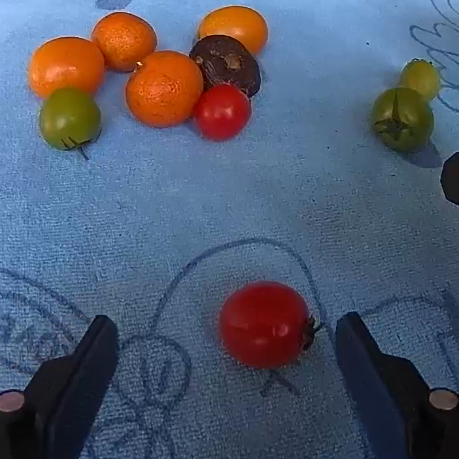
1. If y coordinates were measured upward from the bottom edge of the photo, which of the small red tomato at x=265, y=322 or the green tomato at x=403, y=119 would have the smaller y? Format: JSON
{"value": "the small red tomato"}
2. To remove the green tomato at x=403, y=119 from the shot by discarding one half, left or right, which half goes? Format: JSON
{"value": "right"}
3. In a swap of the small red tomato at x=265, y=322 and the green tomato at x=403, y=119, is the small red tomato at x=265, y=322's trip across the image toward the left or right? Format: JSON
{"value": "right"}
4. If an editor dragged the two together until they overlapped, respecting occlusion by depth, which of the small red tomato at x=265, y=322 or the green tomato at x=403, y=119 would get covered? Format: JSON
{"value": "the green tomato"}
